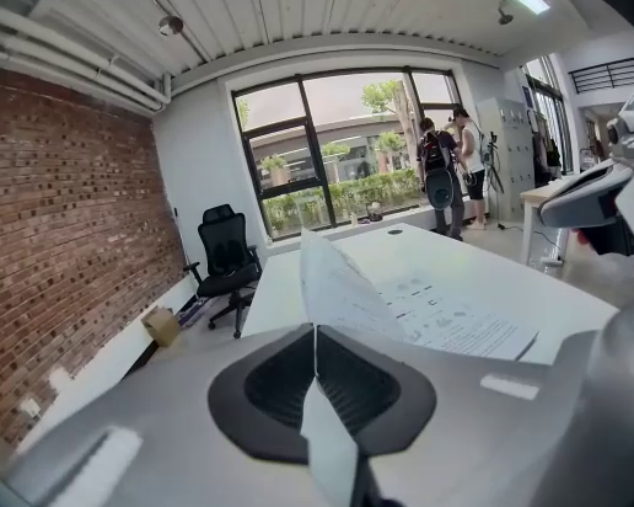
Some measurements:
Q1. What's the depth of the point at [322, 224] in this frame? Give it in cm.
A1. About 259 centimetres.

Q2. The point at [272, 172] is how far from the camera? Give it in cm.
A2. About 230 centimetres.

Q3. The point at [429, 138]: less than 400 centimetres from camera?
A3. Yes.

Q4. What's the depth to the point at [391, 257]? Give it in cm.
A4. About 49 centimetres.

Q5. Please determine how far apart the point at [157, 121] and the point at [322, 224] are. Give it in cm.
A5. About 273 centimetres.

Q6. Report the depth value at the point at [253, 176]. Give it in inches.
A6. About 88 inches.

